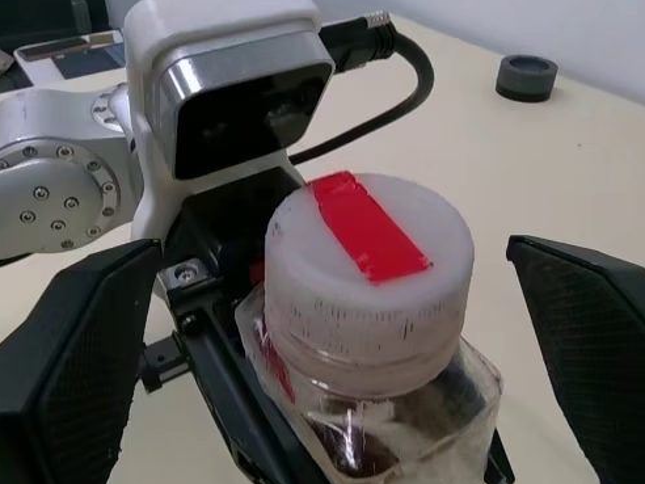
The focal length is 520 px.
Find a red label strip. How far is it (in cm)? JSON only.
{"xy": [386, 255], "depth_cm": 9.8}
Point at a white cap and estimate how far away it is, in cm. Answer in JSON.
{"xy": [367, 340], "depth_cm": 9.4}
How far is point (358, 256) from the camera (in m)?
0.098
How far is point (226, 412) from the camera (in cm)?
12.1
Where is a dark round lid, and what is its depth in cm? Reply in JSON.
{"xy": [525, 75], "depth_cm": 58.7}
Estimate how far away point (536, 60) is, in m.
0.620
